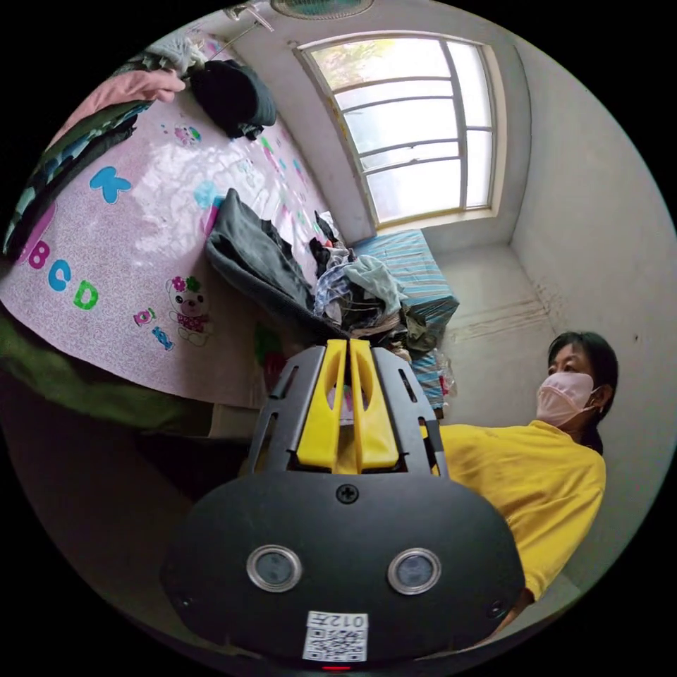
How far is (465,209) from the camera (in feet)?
8.15

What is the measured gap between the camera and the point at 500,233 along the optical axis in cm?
251.9

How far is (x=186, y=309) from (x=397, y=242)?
2.90 m

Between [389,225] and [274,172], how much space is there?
2525 mm

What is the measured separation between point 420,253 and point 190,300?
2735 mm

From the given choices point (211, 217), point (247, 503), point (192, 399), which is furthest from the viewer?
point (211, 217)

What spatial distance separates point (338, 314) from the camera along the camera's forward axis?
1282mm

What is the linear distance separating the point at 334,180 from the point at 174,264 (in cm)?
252.8

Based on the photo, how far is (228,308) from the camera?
1.706 ft

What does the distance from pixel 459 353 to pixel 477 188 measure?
2.60 metres

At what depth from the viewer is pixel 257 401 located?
549 mm

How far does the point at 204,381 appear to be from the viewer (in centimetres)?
40.1

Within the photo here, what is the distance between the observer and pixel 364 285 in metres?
1.27

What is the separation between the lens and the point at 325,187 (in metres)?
2.10

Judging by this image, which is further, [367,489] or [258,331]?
[258,331]

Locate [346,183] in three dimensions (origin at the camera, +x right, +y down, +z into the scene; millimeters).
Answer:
(73, -2077, 2060)

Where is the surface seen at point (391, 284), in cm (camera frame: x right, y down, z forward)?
(37.8, -44.5, 141.0)

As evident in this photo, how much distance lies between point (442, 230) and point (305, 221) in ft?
8.45

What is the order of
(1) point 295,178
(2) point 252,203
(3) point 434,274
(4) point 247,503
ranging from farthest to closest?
1. (3) point 434,274
2. (1) point 295,178
3. (2) point 252,203
4. (4) point 247,503

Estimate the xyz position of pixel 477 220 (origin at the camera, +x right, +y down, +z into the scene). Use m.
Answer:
(2.247, -2.030, 2.403)

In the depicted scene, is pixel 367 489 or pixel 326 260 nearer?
pixel 367 489

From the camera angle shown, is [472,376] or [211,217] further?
[472,376]

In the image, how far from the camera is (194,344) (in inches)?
15.44
